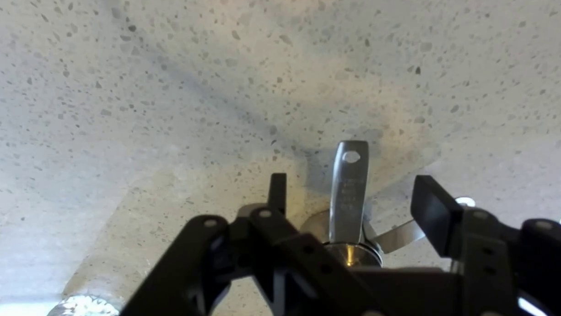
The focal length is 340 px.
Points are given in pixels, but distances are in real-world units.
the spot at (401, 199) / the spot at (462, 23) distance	113 mm
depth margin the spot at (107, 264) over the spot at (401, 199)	53 mm
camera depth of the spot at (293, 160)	207 mm
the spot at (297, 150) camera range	203 mm
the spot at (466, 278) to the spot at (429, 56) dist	121 mm
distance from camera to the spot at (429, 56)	166 mm
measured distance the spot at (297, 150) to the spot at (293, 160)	8 mm
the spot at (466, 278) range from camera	81 mm
